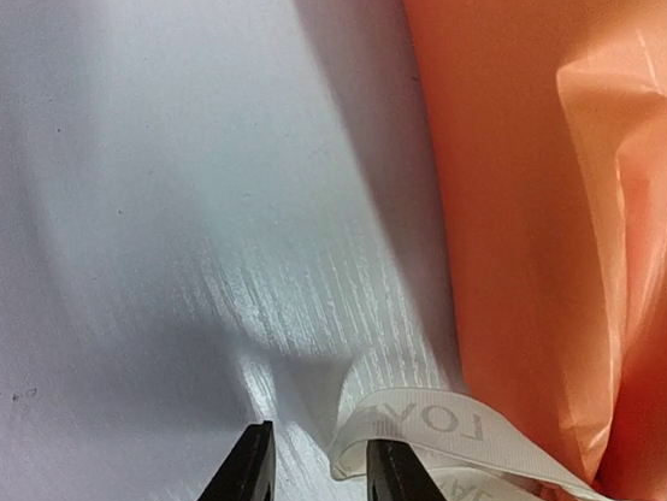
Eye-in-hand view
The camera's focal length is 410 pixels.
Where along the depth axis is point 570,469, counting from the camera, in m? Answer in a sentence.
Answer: The camera is separated from point 570,469 by 0.089m.
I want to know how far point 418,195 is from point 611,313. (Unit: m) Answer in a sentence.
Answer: Between point 418,195 and point 611,313, the distance is 0.063m.
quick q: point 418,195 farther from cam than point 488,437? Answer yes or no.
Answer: Yes
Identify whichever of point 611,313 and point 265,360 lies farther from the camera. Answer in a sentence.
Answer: Comparing point 265,360 and point 611,313, the more distant object is point 265,360.
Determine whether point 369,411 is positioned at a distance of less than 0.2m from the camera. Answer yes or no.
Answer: Yes
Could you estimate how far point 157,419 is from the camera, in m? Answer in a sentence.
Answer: Seen from the camera, point 157,419 lies at a depth of 0.088m.
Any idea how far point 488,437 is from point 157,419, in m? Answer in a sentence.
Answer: The direct distance between point 488,437 and point 157,419 works out to 0.082m.
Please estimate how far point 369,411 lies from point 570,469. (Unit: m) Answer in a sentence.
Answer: Measured point to point, point 369,411 and point 570,469 are 0.060m apart.
